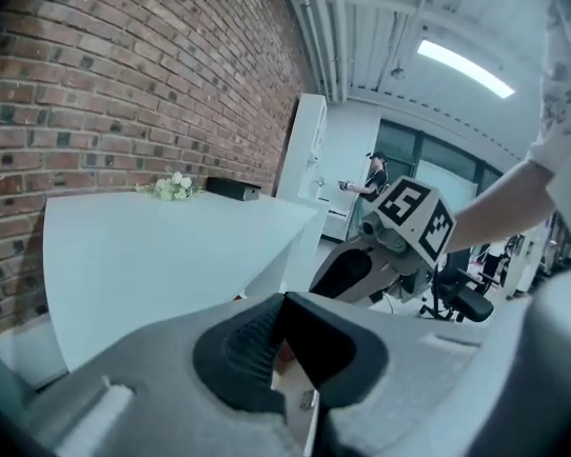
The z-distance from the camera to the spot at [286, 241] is forty-four centimetres.
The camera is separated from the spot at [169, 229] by thirty-two centimetres.
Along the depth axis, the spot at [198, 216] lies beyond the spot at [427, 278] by twenty-nine centimetres.
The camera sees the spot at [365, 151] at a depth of two hundred forty-three centimetres.
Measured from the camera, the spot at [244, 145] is one hundred three centimetres away.
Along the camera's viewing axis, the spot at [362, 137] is two hundred thirty-eight centimetres out.
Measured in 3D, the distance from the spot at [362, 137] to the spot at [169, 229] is three hundred seven centimetres.
